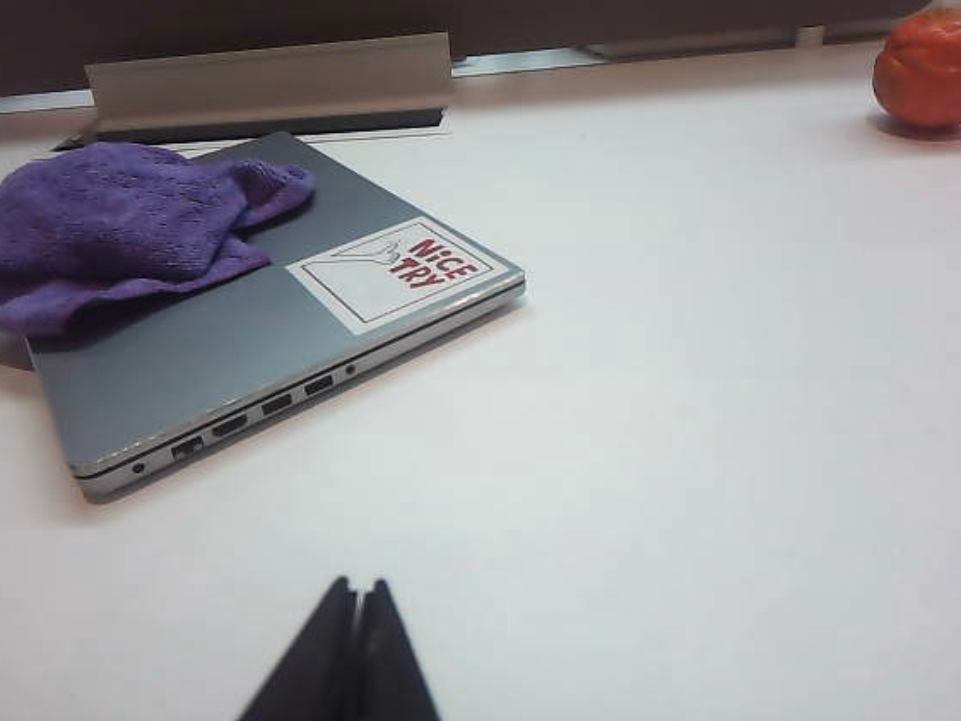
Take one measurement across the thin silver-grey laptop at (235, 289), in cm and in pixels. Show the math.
Actual size ≈ 22.9 cm
Edge pixels: (44, 385), (410, 203)
Size in pixels = √((410 - 44)² + (385 - 203)²) = 409 px
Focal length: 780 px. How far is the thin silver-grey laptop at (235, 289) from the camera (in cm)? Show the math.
Distance from the camera = focal length · actual size / size in pixels = 780 · 22.9 / 409 = 43.7 cm
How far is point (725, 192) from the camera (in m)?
0.495
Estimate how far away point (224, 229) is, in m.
0.456
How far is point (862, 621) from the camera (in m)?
0.237
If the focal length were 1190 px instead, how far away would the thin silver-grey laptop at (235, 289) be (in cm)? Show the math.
Distance from the camera = focal length · actual size / size in pixels = 1190 · 22.9 / 409 = 66.6 cm
